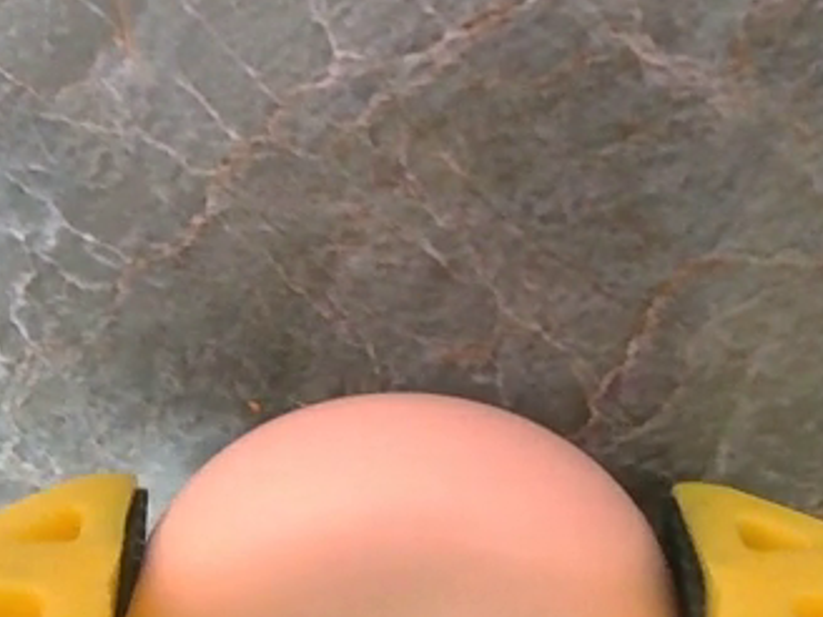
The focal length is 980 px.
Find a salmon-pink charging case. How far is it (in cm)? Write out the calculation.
Position in the image: (397, 580)
Edge pixels: (139, 584), (671, 584)
Size in pixels = 671 - 139 = 532 px
Actual size: about 4.3 cm
Depth = focal length * actual size / size in pixels = 980 * 4.3 / 532 = 7.9 cm
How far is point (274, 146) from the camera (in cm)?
9.1
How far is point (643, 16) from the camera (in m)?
0.079
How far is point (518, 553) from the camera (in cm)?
7.7
